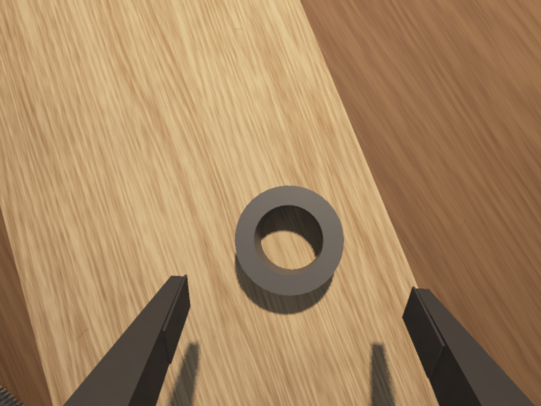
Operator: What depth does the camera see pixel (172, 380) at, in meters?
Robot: 0.167 m.
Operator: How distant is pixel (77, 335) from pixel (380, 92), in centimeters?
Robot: 21.2 cm.
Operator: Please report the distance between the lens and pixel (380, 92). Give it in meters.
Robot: 0.164 m.
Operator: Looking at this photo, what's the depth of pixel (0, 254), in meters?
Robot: 0.189 m.
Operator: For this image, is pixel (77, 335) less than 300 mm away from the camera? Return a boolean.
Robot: True
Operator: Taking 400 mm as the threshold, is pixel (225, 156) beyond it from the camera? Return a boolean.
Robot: False
